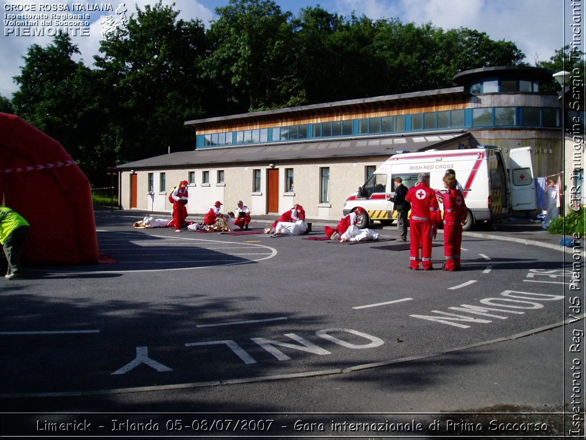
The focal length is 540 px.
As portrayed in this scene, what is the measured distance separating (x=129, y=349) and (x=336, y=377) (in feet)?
7.41

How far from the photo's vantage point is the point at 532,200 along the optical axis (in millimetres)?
21766

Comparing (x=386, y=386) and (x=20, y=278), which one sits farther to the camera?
(x=20, y=278)

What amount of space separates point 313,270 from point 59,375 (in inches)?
277

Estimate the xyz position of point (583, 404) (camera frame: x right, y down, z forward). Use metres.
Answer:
(2.25, 1.43, 4.19)

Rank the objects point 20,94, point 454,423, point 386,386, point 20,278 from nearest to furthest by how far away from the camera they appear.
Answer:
point 454,423 → point 386,386 → point 20,278 → point 20,94

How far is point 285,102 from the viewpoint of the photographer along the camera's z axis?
51281 millimetres

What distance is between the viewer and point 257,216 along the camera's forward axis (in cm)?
3288

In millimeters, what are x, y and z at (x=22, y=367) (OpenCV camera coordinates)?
(-2554, 1389, 5109)

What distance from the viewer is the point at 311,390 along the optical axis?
455 centimetres

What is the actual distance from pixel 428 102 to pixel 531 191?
13.0m

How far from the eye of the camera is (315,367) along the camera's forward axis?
203 inches

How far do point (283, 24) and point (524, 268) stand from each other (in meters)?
43.7

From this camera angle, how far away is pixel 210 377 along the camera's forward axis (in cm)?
488

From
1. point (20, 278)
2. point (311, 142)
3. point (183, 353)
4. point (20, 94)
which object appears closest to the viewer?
point (183, 353)

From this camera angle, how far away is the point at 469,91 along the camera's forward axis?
34750mm

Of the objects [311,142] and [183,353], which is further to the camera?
[311,142]

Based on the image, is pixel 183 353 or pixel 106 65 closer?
pixel 183 353

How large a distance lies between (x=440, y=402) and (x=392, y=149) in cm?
2467

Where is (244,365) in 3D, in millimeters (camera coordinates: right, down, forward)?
(-469, 1396, 5195)

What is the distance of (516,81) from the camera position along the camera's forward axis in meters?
33.2

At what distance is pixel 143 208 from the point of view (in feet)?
140

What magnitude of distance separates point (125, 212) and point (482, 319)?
36.8 metres
